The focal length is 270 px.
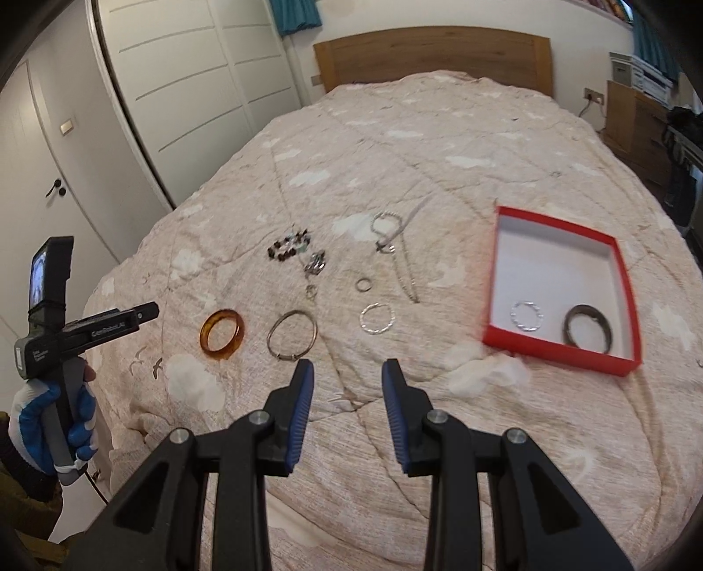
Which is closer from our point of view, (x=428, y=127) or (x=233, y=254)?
(x=233, y=254)

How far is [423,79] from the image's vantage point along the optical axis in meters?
1.02

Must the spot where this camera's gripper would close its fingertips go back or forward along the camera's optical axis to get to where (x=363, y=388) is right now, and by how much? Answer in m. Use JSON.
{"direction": "forward", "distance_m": 0.123}

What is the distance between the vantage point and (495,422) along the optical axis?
0.629 feet

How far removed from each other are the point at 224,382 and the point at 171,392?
90 mm

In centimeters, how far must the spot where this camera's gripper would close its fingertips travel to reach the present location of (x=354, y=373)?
14.1

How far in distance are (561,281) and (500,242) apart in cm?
10.4

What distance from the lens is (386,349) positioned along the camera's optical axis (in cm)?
27.0

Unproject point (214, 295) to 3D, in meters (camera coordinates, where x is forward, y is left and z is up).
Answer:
(0.388, 0.210, 0.001)

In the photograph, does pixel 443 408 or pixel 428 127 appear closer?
pixel 443 408

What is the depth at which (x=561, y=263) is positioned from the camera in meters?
0.28

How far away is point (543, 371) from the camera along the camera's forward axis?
204mm

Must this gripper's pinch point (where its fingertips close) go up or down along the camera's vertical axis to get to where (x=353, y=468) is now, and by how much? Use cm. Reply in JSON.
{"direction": "down", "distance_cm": 11.3}

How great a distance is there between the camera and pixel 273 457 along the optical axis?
0.06m

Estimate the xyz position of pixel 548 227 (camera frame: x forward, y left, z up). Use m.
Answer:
(0.299, -0.287, 0.099)

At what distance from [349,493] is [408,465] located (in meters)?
0.17

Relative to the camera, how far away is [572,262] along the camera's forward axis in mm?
281

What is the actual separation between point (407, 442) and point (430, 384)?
176 millimetres

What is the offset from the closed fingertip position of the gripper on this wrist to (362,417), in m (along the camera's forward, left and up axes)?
(0.105, -0.012, -0.077)

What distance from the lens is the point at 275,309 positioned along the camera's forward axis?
35.0 centimetres

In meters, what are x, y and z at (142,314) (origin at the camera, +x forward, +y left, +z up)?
(0.213, 0.208, -0.019)

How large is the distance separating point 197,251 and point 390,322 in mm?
409

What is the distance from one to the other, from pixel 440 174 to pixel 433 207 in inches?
5.43

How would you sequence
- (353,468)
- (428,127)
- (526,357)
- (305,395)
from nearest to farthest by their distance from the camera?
(305,395) → (353,468) → (526,357) → (428,127)

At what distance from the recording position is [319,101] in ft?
4.18

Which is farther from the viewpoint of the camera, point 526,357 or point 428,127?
point 428,127

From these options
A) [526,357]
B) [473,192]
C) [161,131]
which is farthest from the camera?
[161,131]
